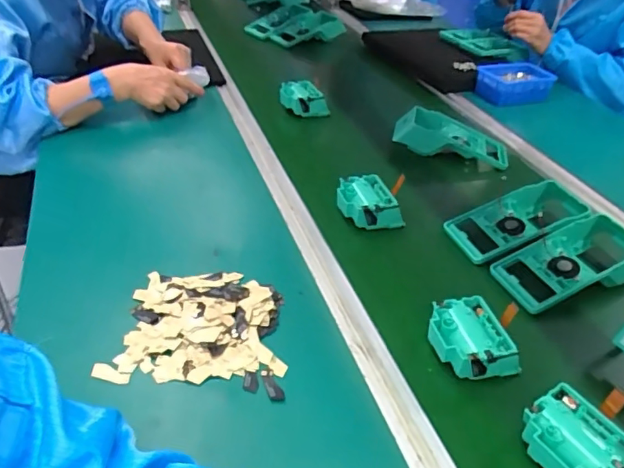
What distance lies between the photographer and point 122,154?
79.6 cm

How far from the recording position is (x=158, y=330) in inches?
19.69

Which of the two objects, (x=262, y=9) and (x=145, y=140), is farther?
(x=262, y=9)

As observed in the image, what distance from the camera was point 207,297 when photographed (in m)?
0.53

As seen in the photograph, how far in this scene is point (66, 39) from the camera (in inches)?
36.31

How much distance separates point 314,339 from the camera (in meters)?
0.50

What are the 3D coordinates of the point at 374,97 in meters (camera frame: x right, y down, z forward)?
(0.146, -0.320, 1.189)

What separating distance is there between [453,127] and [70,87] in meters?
0.62

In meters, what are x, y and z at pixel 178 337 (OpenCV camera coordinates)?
(-0.126, 0.098, 0.488)

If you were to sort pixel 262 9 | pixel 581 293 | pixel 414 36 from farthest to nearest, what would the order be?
pixel 262 9
pixel 414 36
pixel 581 293

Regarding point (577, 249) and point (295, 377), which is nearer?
point (295, 377)

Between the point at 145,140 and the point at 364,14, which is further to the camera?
the point at 364,14

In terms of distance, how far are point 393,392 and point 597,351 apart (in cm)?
22.5

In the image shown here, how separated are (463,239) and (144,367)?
1.308ft

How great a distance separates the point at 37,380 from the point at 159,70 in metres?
0.65

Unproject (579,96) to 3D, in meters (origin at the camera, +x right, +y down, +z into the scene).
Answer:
(0.569, -0.293, 1.066)

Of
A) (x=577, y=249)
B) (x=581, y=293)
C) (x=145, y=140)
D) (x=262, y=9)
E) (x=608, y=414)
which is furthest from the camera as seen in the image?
(x=262, y=9)

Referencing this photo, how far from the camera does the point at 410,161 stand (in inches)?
32.20

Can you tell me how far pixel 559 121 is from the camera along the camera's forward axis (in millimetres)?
1056

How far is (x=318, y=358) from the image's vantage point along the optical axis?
0.48m

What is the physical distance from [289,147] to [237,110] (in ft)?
0.38

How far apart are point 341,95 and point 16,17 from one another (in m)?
0.72

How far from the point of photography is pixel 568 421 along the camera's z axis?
406mm
